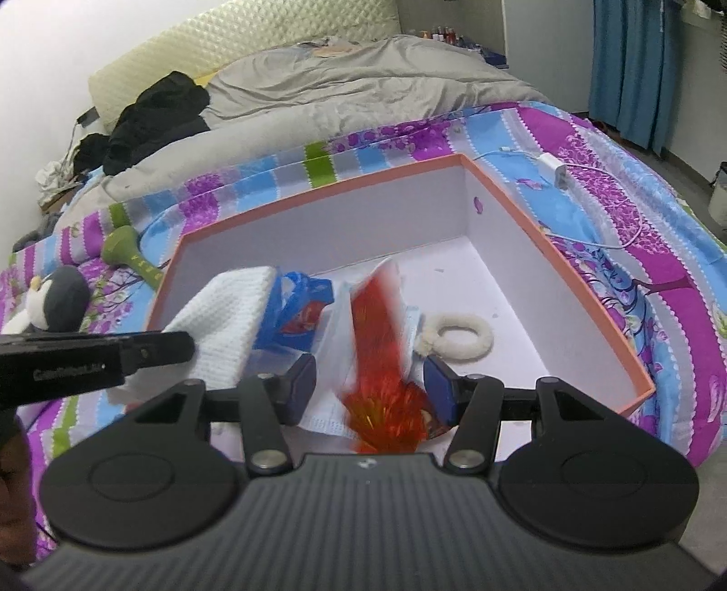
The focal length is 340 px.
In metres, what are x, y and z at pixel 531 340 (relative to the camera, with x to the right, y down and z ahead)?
(0.156, 0.057, 0.295)

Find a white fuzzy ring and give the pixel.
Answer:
[459,336]

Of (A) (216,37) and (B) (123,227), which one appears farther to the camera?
(A) (216,37)

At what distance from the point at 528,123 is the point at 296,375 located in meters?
0.63

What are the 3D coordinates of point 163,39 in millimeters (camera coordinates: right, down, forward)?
(-1112, -1304, 1212)

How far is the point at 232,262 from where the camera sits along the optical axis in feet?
1.27

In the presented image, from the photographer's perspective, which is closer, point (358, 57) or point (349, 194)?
point (349, 194)

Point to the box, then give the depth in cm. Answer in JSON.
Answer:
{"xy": [586, 295], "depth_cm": 18.5}

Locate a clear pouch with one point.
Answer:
(331, 363)

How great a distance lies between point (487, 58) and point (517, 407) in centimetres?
184.6

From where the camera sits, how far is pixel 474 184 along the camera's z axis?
1.120 feet

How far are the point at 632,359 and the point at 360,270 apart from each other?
318 millimetres

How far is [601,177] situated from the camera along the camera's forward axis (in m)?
0.44

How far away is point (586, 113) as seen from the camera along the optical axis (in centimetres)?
172.0

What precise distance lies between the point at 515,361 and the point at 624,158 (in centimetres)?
39.4

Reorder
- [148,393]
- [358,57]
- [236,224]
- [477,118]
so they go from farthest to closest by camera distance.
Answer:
[358,57], [477,118], [236,224], [148,393]

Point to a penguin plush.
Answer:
(54,299)

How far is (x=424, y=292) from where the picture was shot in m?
0.37

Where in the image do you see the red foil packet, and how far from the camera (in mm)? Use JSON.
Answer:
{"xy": [379, 345], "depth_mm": 147}

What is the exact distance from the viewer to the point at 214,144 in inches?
24.41

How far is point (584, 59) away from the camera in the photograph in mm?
1424

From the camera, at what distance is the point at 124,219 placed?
0.60 metres
